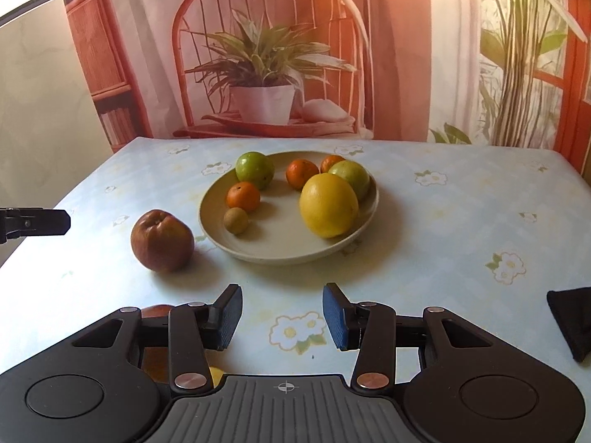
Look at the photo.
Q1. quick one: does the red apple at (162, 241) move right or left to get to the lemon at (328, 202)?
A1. right

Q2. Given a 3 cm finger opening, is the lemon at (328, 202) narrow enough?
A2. No.

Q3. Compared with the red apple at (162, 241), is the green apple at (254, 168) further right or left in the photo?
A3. right

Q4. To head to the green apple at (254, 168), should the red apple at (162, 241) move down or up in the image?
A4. up

